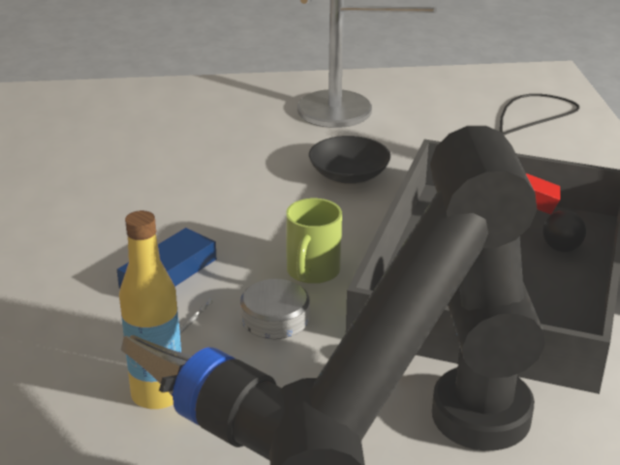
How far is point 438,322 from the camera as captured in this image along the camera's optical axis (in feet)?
3.83

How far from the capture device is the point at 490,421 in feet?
3.48

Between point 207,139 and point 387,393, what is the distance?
0.85 metres

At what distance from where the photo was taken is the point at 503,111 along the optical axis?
5.704ft

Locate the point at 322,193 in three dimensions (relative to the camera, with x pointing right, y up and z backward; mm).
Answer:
(18, 59, -1517)

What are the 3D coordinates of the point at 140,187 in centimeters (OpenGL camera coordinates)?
(-25.5, 6.8, -152.9)

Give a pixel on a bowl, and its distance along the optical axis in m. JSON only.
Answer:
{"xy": [349, 158], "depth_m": 1.595}

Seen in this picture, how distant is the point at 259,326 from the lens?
1217mm

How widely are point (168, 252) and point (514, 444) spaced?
51.6 centimetres

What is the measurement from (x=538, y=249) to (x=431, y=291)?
52.8 centimetres

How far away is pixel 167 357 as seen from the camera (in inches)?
38.44

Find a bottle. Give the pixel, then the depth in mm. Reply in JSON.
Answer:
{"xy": [147, 306], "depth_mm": 1048}

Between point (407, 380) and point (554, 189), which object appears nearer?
point (407, 380)

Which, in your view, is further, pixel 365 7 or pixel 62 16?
pixel 62 16

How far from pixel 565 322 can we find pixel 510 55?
8.977 ft

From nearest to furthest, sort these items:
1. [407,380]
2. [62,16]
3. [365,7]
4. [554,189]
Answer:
[407,380]
[554,189]
[365,7]
[62,16]

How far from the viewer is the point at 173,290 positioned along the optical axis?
1070mm

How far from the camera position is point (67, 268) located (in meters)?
1.35

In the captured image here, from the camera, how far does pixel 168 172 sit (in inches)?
61.67
